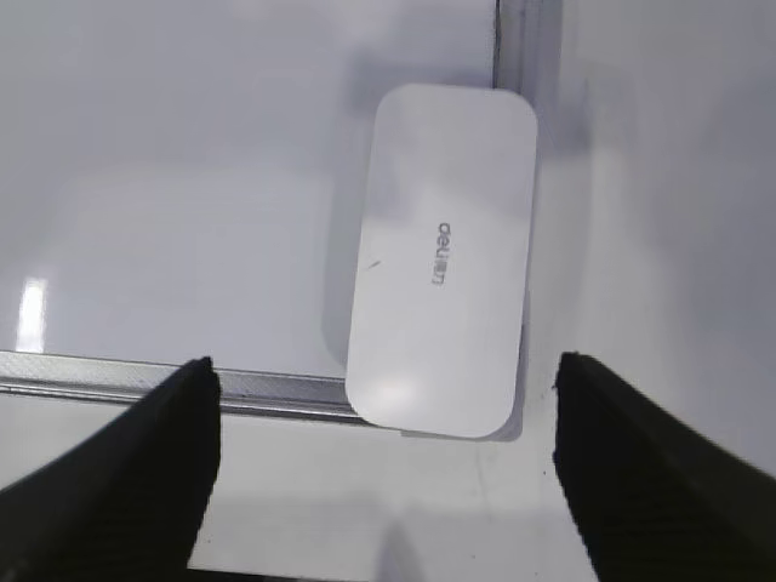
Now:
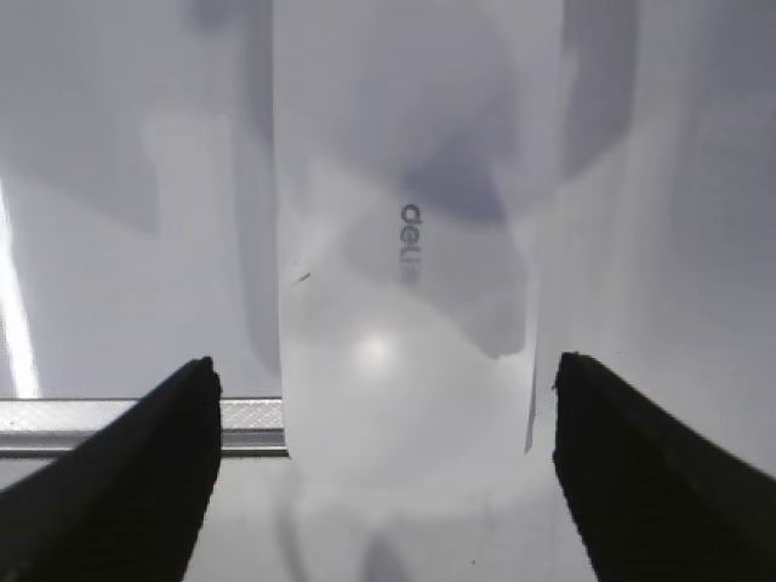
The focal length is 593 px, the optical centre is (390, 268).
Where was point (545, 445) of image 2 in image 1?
[533, 449]
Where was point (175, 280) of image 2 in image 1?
[275, 288]
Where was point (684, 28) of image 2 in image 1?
[624, 152]
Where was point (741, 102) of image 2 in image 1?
[666, 201]
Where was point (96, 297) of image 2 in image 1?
[219, 295]
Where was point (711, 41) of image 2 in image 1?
[642, 162]
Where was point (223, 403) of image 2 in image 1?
[294, 381]
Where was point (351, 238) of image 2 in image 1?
[405, 242]
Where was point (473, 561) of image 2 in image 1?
[473, 556]
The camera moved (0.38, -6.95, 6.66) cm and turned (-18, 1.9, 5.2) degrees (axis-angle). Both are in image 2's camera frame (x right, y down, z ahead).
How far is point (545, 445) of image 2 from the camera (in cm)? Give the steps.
Same point in image 1: (533, 449)
Lens distortion: small
Corrected for the turn = (533, 449) rotated by (18, -1.9, -5.2) degrees = (514, 245)
Shift in y = 245 - 445 = -200 px
Pixels from centre = 245 - 268 = -23 px
Depth = (focal length * move down - pixels from centre * move ahead) / shift = (593 * (-6.95) - (-23) * 6.66) / (-200) = (-4121.35 - (-153.18)) / (-200) = -3968.17 / (-200) = 19.8 cm
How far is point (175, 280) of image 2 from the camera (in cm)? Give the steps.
Same point in image 1: (275, 288)
Lens distortion: small
Corrected for the turn = (275, 288) rotated by (18, -1.9, -5.2) degrees = (243, 109)
Shift in y = 109 - 280 = -171 px
Pixels from centre = 109 - 268 = -159 px
Depth = (focal length * move down - pixels from centre * move ahead) / shift = (593 * (-6.95) - (-159) * 6.66) / (-171) = (-4121.35 - (-1058.94)) / (-171) = -3062.41 / (-171) = 17.9 cm
